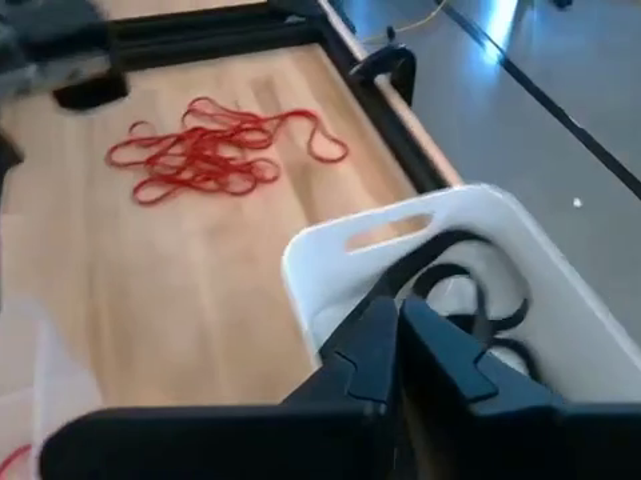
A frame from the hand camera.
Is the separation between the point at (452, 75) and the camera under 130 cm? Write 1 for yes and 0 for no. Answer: 0
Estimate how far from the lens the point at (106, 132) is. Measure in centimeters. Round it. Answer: 41
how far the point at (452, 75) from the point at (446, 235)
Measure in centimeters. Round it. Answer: 206
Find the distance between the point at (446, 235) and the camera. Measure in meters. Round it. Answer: 0.27
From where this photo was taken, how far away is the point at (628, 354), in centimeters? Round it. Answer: 19
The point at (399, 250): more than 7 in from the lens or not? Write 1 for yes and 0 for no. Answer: 1
